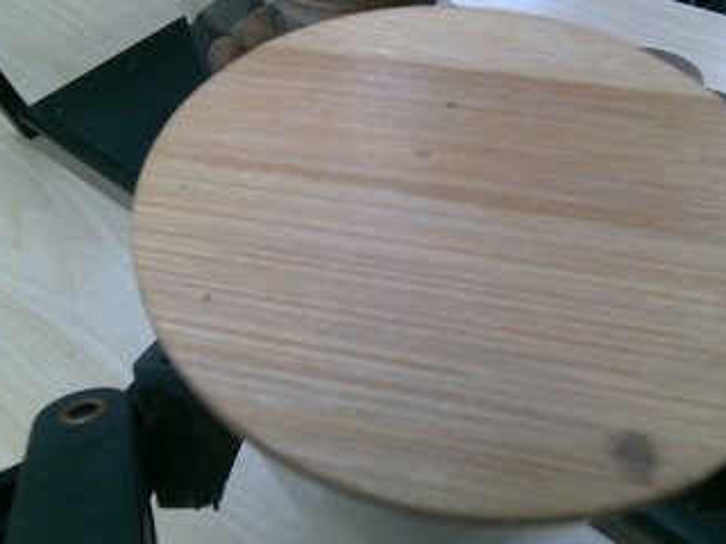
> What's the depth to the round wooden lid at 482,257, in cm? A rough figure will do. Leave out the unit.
4
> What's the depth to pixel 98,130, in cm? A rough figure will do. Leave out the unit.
24
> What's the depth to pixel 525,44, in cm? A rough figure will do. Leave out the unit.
6
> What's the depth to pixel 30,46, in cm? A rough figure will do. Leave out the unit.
31
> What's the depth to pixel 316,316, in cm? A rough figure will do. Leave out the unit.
4
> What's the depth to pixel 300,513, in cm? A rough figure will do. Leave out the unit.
15
